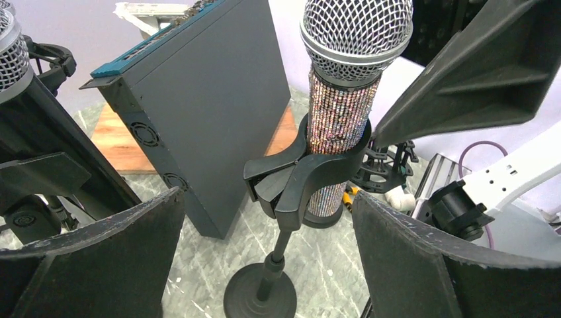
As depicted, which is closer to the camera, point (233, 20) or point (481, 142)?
point (233, 20)

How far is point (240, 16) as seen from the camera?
0.496 m

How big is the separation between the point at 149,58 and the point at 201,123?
11.0 centimetres

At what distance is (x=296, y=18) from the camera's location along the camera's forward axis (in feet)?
2.552

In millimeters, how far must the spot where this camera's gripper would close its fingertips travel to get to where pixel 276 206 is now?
31

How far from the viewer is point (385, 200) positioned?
613 mm

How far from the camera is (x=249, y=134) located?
538mm

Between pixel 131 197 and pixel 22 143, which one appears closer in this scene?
pixel 22 143

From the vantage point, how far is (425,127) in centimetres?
14.2

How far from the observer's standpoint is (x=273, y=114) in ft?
2.126

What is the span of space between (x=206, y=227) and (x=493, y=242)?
0.575m

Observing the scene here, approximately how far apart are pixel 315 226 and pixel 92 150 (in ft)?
1.377

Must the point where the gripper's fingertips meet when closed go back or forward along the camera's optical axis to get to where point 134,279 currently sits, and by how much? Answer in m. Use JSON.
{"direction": "back", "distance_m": 0.052}

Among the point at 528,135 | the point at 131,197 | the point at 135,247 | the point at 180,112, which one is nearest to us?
the point at 135,247

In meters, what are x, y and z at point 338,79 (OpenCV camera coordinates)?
(0.029, -0.040, 0.140)

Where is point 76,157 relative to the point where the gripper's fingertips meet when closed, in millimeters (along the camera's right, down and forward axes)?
(-116, -20, 20)

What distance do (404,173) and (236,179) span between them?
26.7 cm

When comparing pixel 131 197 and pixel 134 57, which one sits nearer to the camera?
pixel 131 197

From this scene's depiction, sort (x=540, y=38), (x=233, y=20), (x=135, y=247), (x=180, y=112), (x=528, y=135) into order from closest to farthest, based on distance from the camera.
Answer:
(x=135, y=247) → (x=540, y=38) → (x=180, y=112) → (x=233, y=20) → (x=528, y=135)

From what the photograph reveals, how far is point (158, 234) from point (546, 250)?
793 millimetres

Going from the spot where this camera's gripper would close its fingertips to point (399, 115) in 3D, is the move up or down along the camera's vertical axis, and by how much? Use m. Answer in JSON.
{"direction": "up", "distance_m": 0.038}

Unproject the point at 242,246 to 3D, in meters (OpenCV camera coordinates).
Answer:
(-0.064, 0.146, 0.486)

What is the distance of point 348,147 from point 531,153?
0.372m

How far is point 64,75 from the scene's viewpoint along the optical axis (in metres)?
0.208

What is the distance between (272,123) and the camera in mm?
643

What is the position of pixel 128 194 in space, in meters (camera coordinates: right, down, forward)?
(-0.119, 0.026, 0.223)

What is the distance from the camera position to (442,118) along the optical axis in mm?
142
